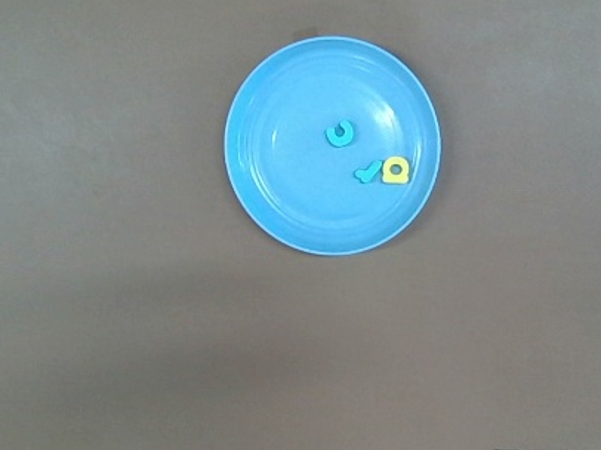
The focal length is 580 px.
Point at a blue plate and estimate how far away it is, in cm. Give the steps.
Location: (284, 169)
Endpoints: (333, 37), (333, 255)
Size in pixels = 255 − 37 = 218 px
Real size ≈ 19.8 cm
Distance from the camera = focal length × real size ÷ size in pixels = 580 × 19.8 ÷ 218 = 52.7 cm
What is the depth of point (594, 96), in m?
0.533
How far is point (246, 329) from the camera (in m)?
0.581
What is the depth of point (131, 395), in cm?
59.7
